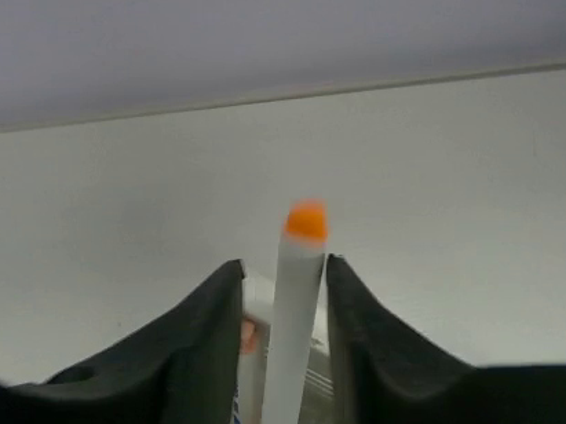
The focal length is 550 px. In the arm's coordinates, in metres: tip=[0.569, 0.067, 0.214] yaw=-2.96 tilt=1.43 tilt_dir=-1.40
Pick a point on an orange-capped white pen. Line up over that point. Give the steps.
Orange-capped white pen: pixel (298, 336)
Where the gripper would land: (281, 294)
Error right in the image: about 0.006 m
Error up in the image: about -0.009 m
Image right, in the arm's axes = (cos(yaw), sin(yaw)) = (cos(-2.96), sin(-2.96)) = (-0.984, -0.181)
Image up, in the arm's axes = (-sin(yaw), cos(yaw)) = (0.181, -0.984)
Move = error right * image right + error up * image up = 0.006 * (-0.984, -0.181) + (-0.009) * (0.181, -0.984) = (-0.008, 0.008) m
New position = tip + move = (0.569, 0.067) + (-0.008, 0.008) = (0.561, 0.075) m
Distance to move = sqrt((-0.008)^2 + 0.008^2) = 0.011 m
Already lined up (within 0.02 m)? 0.011 < 0.02, so yes
